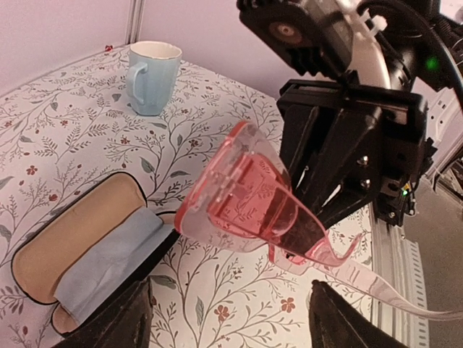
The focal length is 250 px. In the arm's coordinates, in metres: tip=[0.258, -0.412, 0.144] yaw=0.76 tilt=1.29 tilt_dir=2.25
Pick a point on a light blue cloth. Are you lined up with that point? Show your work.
Light blue cloth: at (113, 259)
Where the gripper would land if lowered vertically: (185, 339)
Error right in the picture ≈ -0.076 m
Error up in the picture ≈ 0.057 m
Picture right, in the arm's axes = (cos(yaw), sin(yaw)) = (cos(0.76), sin(0.76)) = (0.725, 0.689)
Picture up, in the arm's axes = (-sin(yaw), cos(yaw)) = (-0.689, 0.725)
Move = error right * picture right + error up * picture up = -0.076 * (0.725, 0.689) + 0.057 * (-0.689, 0.725) = (-0.094, -0.011) m
Goal = tip + move = (0.258, -0.412) + (-0.094, -0.011) = (0.164, -0.423) m
Length of the move = sqrt((-0.094)^2 + (-0.011)^2) = 0.095 m
Lined up (within 0.02 m)? 0.095 >= 0.02, so no
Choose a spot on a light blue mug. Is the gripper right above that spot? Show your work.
Light blue mug: at (153, 59)
Where the gripper would land if lowered vertically: (185, 339)
Error right in the picture ≈ -0.106 m
Error up in the picture ≈ 0.299 m
Picture right, in the arm's axes = (cos(yaw), sin(yaw)) = (cos(0.76), sin(0.76)) = (0.725, 0.689)
Picture up, in the arm's axes = (-sin(yaw), cos(yaw)) = (-0.689, 0.725)
Move = error right * picture right + error up * picture up = -0.106 * (0.725, 0.689) + 0.299 * (-0.689, 0.725) = (-0.283, 0.144) m
Goal = tip + move = (0.258, -0.412) + (-0.283, 0.144) = (-0.025, -0.268) m
Length of the move = sqrt((-0.283)^2 + 0.144^2) = 0.318 m
Lined up (within 0.02 m)? 0.318 >= 0.02, so no
